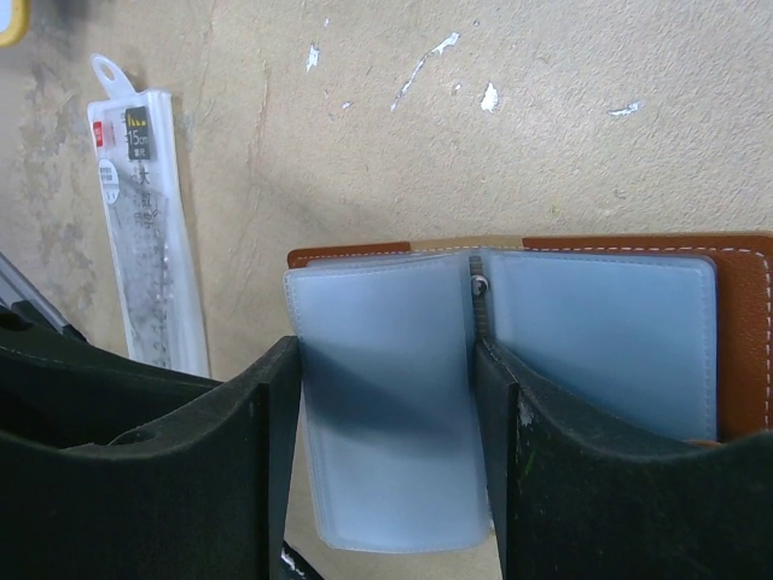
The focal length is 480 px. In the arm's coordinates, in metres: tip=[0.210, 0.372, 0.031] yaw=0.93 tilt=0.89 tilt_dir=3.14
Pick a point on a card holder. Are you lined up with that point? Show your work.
Card holder: pixel (384, 331)
Going straight down, the gripper lands at: (390, 346)
Error right in the image ≈ 0.005 m
Error up in the image ≈ 0.009 m
Image right, in the arm's axes = (cos(yaw), sin(yaw)) = (cos(0.93), sin(0.93)) = (0.598, 0.802)
Image up, in the arm's axes = (-sin(yaw), cos(yaw)) = (-0.802, 0.598)
Move = error right × image right + error up × image up = 0.005 × (0.598, 0.802) + 0.009 × (-0.802, 0.598) = (-0.004, 0.009) m
Goal = tip + move = (0.210, 0.372) + (-0.004, 0.009) = (0.206, 0.381) m
Distance to move = √((-0.004)² + 0.009²) = 0.010 m
Lined up (within 0.02 m)? 0.010 < 0.02, so yes
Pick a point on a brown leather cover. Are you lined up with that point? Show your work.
Brown leather cover: pixel (742, 256)
Going straight down, the gripper lands at: (390, 346)
Error right in the image ≈ 0.086 m
Error up in the image ≈ 0.033 m
Image right, in the arm's axes = (cos(yaw), sin(yaw)) = (cos(0.93), sin(0.93)) = (0.598, 0.802)
Image up, in the arm's axes = (-sin(yaw), cos(yaw)) = (-0.802, 0.598)
Move = error right × image right + error up × image up = 0.086 × (0.598, 0.802) + 0.033 × (-0.802, 0.598) = (0.025, 0.089) m
Goal = tip + move = (0.210, 0.372) + (0.025, 0.089) = (0.235, 0.461) m
Distance to move = √(0.025² + 0.089²) = 0.092 m
Lined up (within 0.02 m)? 0.092 ≥ 0.02, so no
